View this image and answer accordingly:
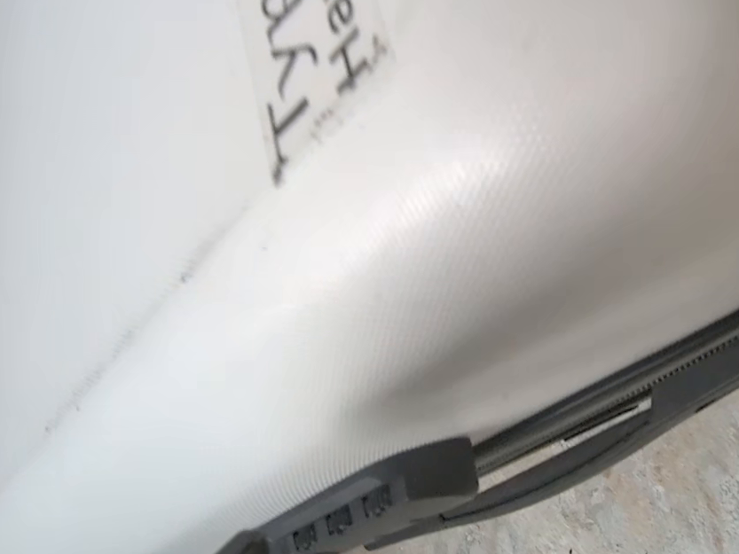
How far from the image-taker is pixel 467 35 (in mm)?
78

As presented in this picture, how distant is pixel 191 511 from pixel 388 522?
1.93 inches

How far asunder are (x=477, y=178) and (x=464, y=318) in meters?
0.027

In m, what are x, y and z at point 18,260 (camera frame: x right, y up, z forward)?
(-0.105, 0.007, 0.219)

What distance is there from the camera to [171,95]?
136mm

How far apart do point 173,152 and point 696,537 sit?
0.243m

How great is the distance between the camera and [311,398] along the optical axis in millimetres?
119

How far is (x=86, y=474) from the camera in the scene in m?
0.175

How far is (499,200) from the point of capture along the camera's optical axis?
8.2 cm

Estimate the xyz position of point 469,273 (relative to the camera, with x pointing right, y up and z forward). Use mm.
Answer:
(16, 0, 92)

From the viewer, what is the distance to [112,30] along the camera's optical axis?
16.7 cm

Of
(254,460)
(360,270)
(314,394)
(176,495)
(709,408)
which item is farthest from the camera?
(709,408)

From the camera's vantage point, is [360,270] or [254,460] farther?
[254,460]

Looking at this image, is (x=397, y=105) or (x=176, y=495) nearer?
(x=397, y=105)

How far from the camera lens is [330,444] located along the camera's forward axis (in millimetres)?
131

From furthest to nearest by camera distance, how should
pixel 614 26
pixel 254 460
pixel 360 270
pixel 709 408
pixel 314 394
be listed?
pixel 709 408 > pixel 254 460 > pixel 314 394 > pixel 360 270 > pixel 614 26

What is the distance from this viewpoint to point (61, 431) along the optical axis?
0.174 meters

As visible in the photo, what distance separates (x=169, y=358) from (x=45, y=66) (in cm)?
12.5

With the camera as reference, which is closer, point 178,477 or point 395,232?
point 395,232

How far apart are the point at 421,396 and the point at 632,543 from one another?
200 millimetres

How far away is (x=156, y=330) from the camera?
13.4 centimetres

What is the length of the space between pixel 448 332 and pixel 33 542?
0.170 meters

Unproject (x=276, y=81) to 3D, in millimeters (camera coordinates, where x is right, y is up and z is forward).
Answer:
(-14, 31, 105)
